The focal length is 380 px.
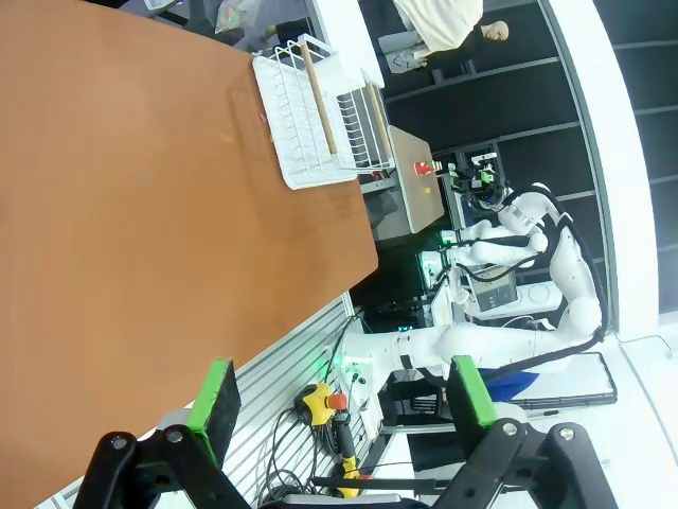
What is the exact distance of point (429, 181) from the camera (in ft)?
8.381

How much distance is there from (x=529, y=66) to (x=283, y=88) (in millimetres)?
4219

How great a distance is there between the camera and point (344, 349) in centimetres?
105.8

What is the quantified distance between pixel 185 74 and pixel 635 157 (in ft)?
15.286

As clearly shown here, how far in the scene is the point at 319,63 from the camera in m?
0.878

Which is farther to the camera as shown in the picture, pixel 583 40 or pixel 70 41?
pixel 583 40

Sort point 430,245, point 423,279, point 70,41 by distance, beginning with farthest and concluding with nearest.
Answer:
point 430,245
point 423,279
point 70,41

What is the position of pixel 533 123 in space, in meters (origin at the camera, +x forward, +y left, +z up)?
(3.956, -2.313, 1.619)

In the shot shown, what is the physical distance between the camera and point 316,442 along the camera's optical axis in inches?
34.04

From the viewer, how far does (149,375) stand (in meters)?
0.420

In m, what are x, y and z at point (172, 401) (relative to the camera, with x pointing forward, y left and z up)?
(0.441, 0.214, -0.181)

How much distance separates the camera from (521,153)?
13.544 ft

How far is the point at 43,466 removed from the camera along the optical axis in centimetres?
26.3

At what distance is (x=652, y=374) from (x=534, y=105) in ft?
10.884

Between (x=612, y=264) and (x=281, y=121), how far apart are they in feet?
14.899

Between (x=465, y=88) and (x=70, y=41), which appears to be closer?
(x=70, y=41)

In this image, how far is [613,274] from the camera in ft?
12.484
